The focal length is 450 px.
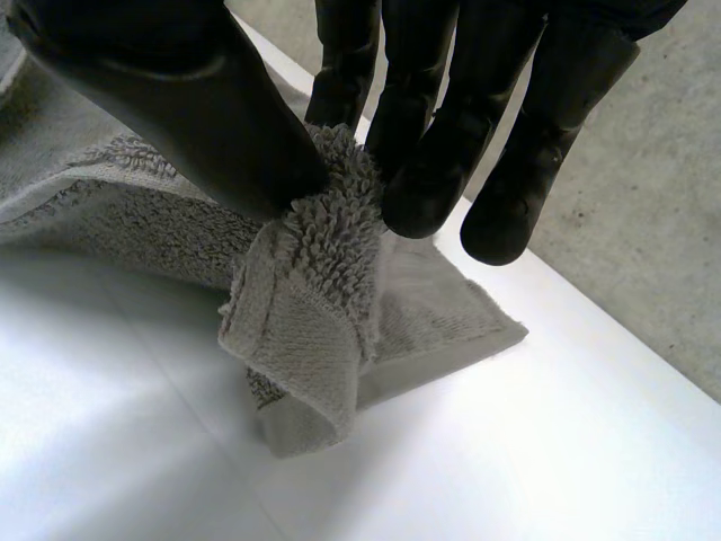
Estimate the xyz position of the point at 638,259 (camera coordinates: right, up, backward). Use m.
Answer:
(0.352, 0.009, -0.551)

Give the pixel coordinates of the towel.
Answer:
(305,327)

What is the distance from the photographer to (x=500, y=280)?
0.481 m

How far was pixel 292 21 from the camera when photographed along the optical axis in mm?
788

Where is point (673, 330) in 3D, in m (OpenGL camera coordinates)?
(0.391, -0.079, -0.543)

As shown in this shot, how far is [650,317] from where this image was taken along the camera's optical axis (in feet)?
1.819

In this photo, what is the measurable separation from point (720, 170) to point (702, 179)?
1.8 centimetres

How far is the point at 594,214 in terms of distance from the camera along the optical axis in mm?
570

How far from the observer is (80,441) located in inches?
6.06

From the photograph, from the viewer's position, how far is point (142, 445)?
0.534 feet

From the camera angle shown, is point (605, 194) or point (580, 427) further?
point (605, 194)

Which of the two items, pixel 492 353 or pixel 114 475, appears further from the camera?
pixel 492 353

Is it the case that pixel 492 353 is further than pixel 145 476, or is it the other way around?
pixel 492 353

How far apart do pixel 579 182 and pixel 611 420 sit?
0.327 meters

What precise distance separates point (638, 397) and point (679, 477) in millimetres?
88

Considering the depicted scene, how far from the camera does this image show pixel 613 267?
568 millimetres

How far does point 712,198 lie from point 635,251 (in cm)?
9.5

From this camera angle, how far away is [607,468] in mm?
308
